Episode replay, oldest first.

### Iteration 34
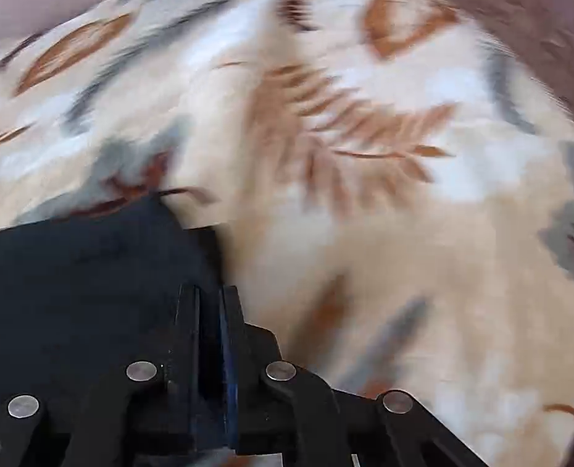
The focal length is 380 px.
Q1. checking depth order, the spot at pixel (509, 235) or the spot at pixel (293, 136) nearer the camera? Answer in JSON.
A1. {"estimate": "spot at pixel (509, 235)"}

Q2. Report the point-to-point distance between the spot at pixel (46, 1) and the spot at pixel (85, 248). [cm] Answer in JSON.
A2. {"estimate_cm": 47.5}


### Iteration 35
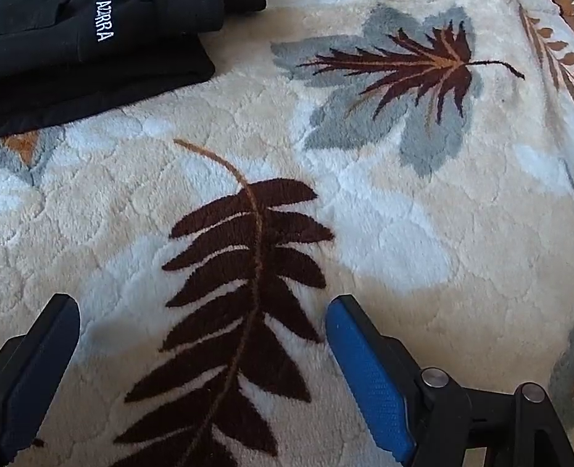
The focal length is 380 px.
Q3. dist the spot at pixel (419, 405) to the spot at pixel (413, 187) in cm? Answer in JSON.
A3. {"estimate_cm": 9.9}

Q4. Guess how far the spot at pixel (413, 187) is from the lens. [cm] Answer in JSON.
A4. {"estimate_cm": 15.3}

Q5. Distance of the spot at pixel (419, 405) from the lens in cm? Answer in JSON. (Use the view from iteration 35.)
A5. {"estimate_cm": 7.5}

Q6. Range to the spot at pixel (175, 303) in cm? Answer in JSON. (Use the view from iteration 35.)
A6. {"estimate_cm": 12.3}

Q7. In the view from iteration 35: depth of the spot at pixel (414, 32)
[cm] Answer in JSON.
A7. {"estimate_cm": 21.5}

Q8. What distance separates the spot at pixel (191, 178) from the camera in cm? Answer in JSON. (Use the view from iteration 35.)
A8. {"estimate_cm": 15.2}

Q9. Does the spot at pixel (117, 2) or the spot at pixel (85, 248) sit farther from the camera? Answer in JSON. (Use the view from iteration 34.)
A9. {"estimate": "spot at pixel (117, 2)"}

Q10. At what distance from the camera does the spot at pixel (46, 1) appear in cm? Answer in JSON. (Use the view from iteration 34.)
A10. {"estimate_cm": 40.1}

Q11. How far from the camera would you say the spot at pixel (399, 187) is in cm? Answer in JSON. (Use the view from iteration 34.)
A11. {"estimate_cm": 22.3}

